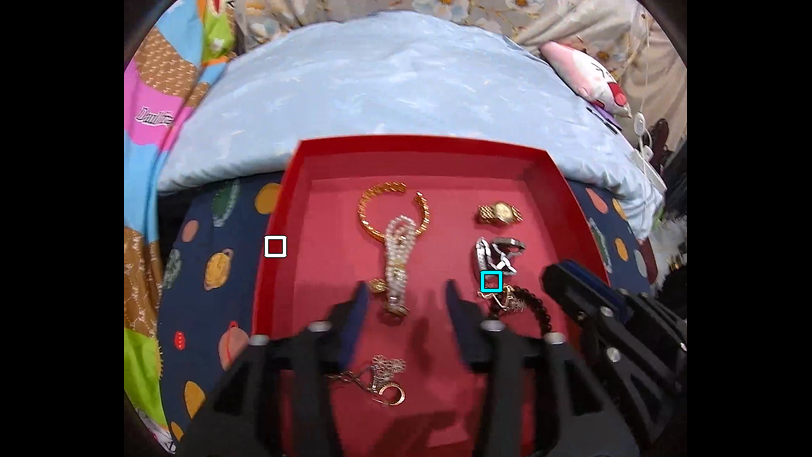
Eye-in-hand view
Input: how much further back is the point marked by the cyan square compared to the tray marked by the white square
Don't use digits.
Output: Four centimetres
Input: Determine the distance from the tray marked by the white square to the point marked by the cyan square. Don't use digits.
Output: Sixteen centimetres
